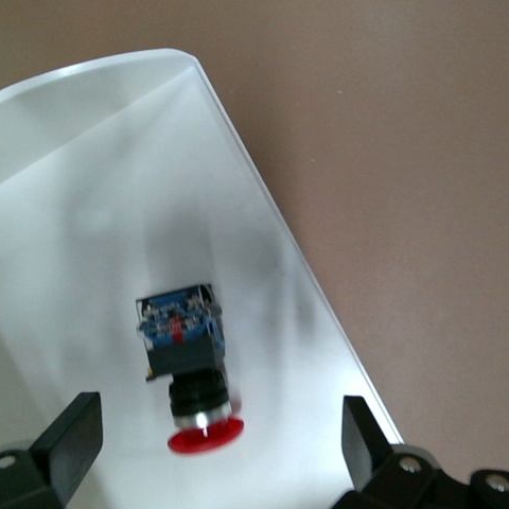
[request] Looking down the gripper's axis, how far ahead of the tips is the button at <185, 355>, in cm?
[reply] 3.1 cm
